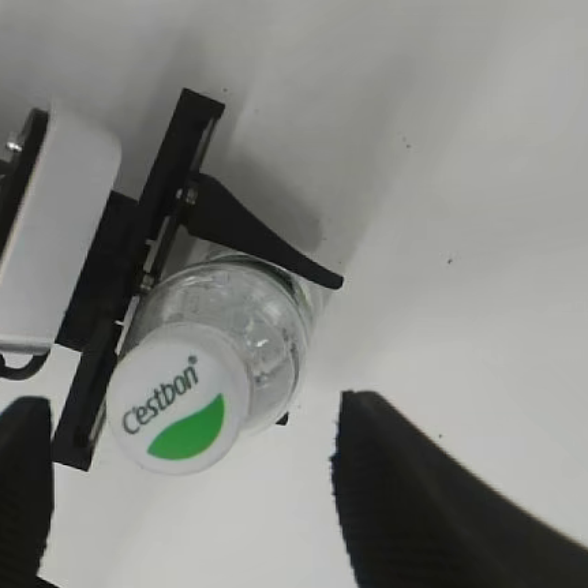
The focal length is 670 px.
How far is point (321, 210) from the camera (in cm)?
31.0
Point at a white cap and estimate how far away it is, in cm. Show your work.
Position in the image: (179, 392)
Endpoints: (178, 325), (178, 472)
Span in the image = 472 - 325 = 147 px
Actual span ≈ 3.2 cm
Distance from the camera = focal length * actual span / span in the image = 670 * 3.2 / 147 = 14.6 cm
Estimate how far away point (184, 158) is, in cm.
26.4
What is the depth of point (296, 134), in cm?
30.7
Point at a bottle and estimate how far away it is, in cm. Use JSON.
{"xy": [216, 347], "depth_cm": 14.8}
